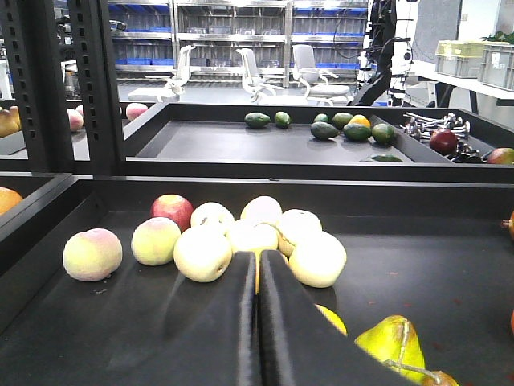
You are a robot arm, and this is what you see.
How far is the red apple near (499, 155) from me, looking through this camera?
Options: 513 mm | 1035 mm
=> 1035 mm
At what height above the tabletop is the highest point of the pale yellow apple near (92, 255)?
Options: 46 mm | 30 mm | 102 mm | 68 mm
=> 68 mm
